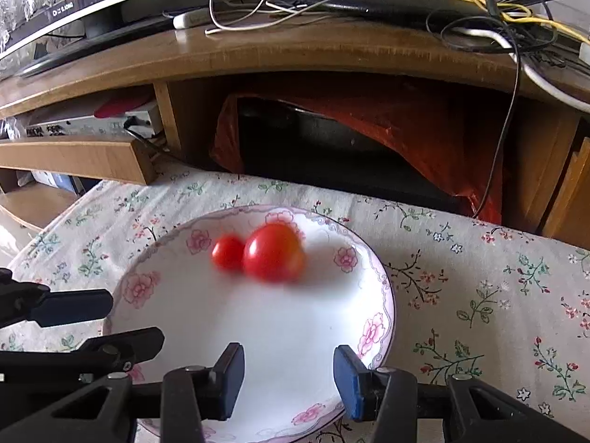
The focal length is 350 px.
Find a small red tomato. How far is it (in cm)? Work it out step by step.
Location: (228, 252)
Edge pixels: (225, 271), (229, 233)
Apparent size = √((229 − 225)² + (271 − 233)²) = 38 px
Real size ≈ 2.8 cm
Depth = focal length × real size / apparent size = 350 × 2.8 / 38 = 25.8 cm
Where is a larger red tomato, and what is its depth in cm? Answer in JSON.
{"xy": [274, 252], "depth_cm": 23.4}
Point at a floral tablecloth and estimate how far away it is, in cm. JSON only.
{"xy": [520, 302], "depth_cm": 21.8}
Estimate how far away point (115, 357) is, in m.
0.137
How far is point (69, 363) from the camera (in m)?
0.111
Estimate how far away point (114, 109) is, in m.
0.380
